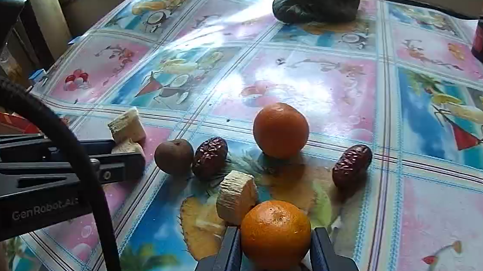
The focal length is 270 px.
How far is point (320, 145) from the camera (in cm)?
17.9
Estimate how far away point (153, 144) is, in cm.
19.5
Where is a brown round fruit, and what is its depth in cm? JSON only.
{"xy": [172, 155], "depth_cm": 15.8}
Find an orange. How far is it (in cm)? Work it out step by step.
Location: (274, 231)
Edge pixels: (241, 234), (310, 234)
Size in pixels = 310 - 241 = 69 px
Physical size: about 3.1 cm
Distance from the camera = focal length * physical size / size in pixels = 270 * 3.1 / 69 = 12.1 cm
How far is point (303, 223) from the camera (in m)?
0.12
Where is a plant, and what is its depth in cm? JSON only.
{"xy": [139, 262], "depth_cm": 13.5}
